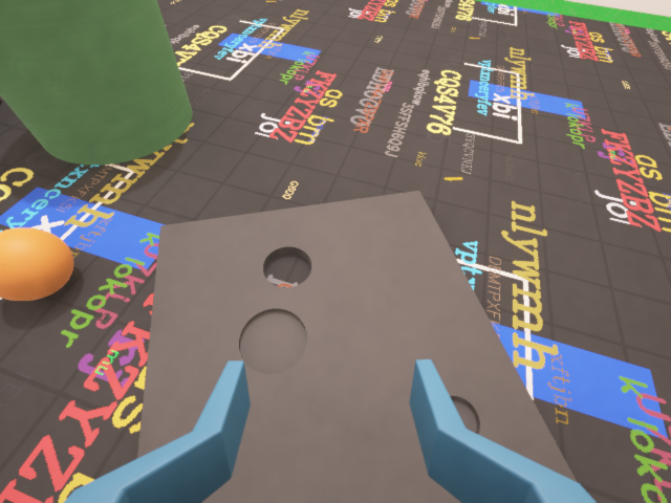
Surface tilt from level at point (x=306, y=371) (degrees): 0
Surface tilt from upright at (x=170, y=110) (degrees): 1
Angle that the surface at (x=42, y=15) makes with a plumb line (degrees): 0
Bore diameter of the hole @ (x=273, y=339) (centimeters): 3.8
